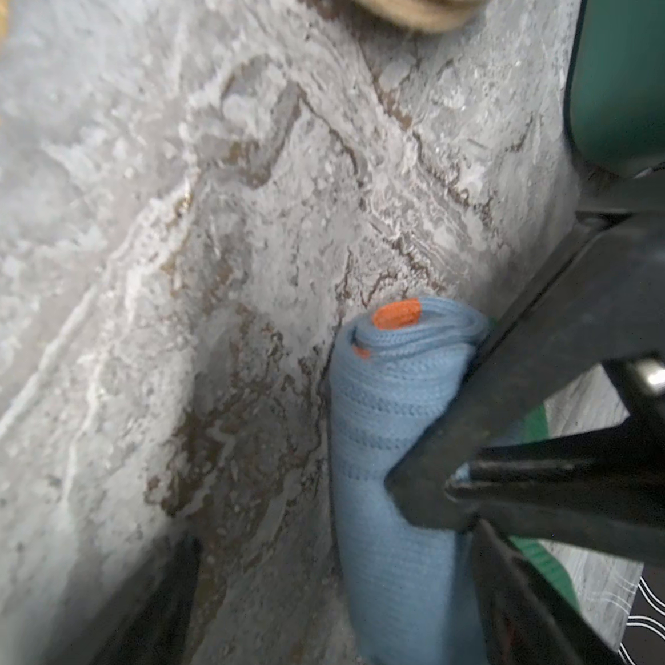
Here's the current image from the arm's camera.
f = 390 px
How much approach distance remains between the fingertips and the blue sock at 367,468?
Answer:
It's 1.2 cm.
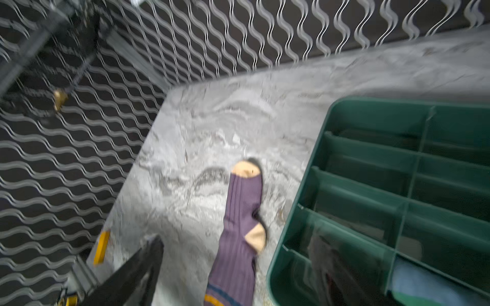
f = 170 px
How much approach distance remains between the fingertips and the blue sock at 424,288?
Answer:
It's 3.4 cm.
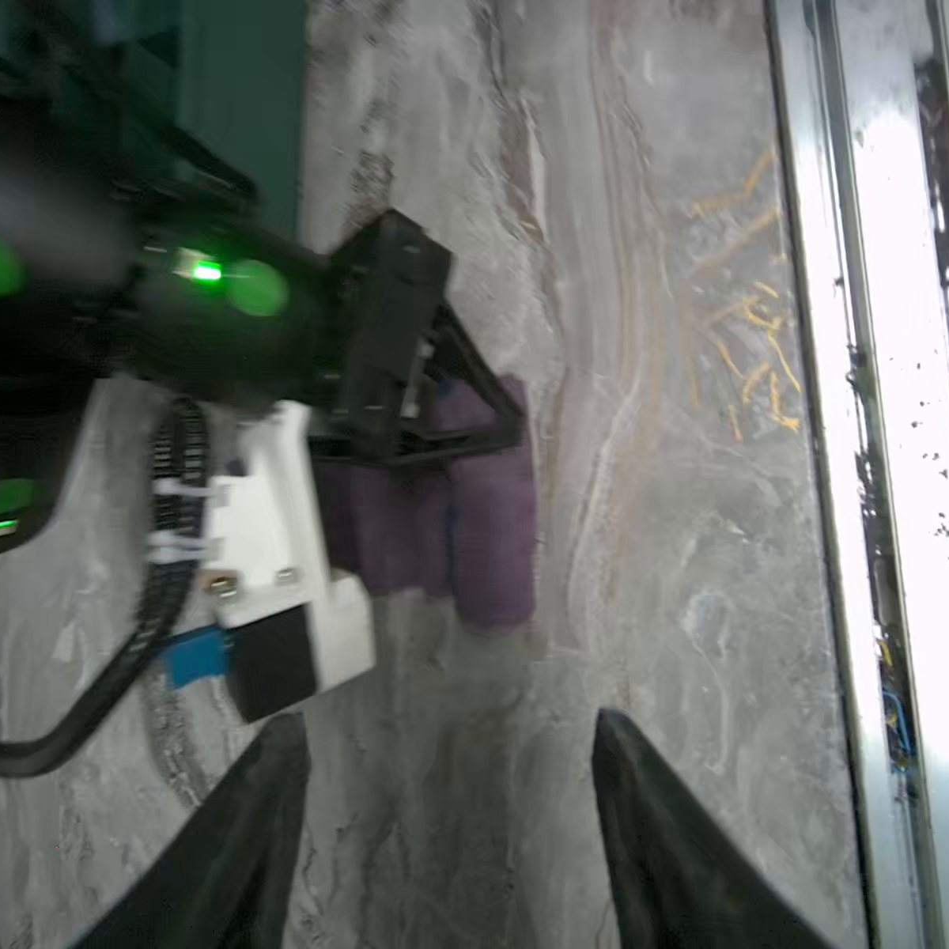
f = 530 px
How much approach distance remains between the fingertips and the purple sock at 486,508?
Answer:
It's 15.2 cm.
